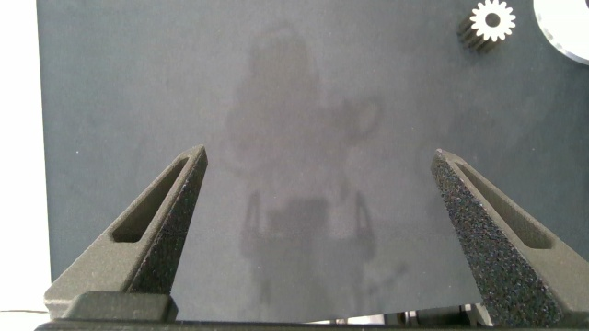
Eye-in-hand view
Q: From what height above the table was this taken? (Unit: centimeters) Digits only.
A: 30.0
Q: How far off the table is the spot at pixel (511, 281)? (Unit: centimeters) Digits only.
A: 21.9
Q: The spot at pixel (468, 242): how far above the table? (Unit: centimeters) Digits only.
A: 19.9
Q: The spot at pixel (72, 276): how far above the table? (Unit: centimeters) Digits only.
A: 23.2
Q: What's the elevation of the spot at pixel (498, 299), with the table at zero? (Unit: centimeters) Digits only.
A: 21.3
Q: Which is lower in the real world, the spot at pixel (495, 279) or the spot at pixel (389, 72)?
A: spot at pixel (389, 72)
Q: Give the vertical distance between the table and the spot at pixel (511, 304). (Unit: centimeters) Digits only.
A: 21.9
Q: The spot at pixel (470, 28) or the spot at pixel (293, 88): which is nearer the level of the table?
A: spot at pixel (293, 88)
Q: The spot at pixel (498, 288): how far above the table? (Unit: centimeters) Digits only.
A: 21.4
